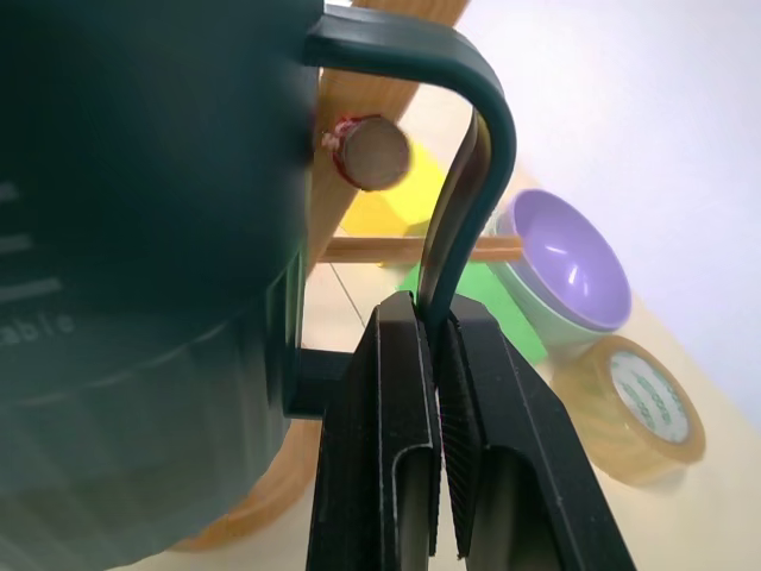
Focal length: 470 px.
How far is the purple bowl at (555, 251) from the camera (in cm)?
37.7
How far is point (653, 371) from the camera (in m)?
0.377
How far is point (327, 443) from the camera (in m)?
0.061
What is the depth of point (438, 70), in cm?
5.9
